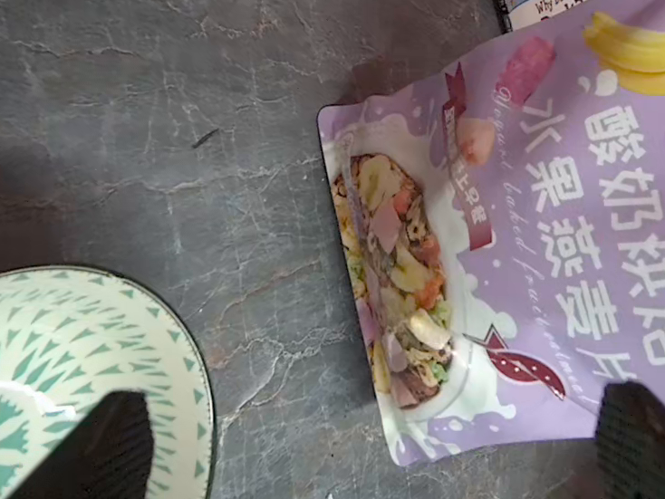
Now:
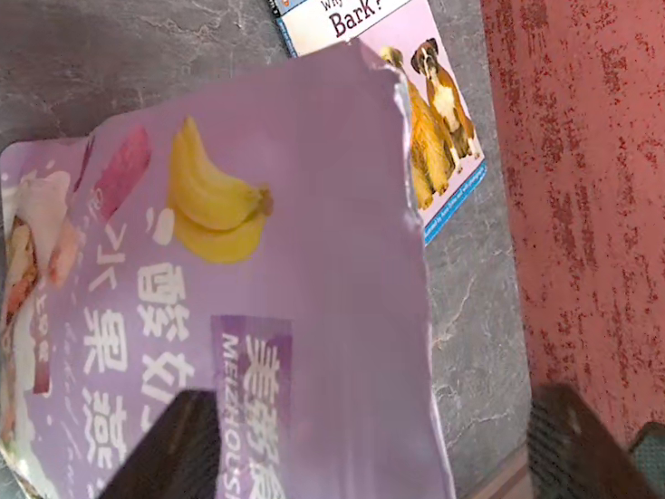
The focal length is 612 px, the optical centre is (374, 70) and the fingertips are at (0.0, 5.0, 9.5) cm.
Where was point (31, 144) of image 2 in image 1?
[341, 107]
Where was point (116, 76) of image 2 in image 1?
[393, 48]
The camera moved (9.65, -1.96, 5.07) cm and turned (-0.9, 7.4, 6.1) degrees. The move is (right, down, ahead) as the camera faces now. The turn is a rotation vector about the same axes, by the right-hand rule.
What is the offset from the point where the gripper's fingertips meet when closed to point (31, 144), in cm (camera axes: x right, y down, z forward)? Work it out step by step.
In image 1: (341, 107)
Lens distortion: small
With the camera's turn undone = (341, 107) rotated by (0.9, -7.4, -6.1) degrees = (265, 105)
Disparity in x = 265 − 31 = 234 px
Pixels from centre = 265 − 374 = -109 px
Depth = (focal length × move right − pixels from centre × move ahead) / disparity = (612 × 9.65 − (-109) × 5.07) / 234 = (5905.8 − (-552.63)) / 234 = 6458.43 / 234 = 27.6 cm
Right of the camera ≈ -15.5 cm
Down from the camera ≈ 3.1 cm
From the fingertips = (right, down, depth) − fingertips = (-15.5, 3.1, 27.6) − (0.0, 5.0, 9.5) = (-15.5, -1.9, 18.1) cm
Would the fingertips close on that exact spot? no
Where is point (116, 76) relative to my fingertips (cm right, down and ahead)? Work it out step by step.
In image 1: (393, 48)
Lens distortion: small
With the camera's turn undone = (393, 48) rotated by (0.9, -7.4, -6.1) degrees = (311, 41)
Disparity in x = 311 − 116 = 195 px
Pixels from centre = 311 − 374 = -63 px
Depth = (focal length × move right − pixels from centre × move ahead) / disparity = (612 × 9.65 − (-63) × 5.07) / 195 = (5905.8 − (-319.41)) / 195 = 6225.21 / 195 = 31.9 cm
Right of the camera = (x − centre x) × depth / focal length = (116 − 374) × 31.9 / 612 = -13.4 cm
Down from the camera = (y − centre y) × depth / focal length = (76 − 70) × 31.9 / 612 = 0.3 cm
From the fingertips = (right, down, depth) − fingertips = (-13.4, 0.3, 31.9) − (0.0, 5.0, 9.5) = (-13.4, -4.7, 22.4) cm
Would the fingertips close on that exact spot? no
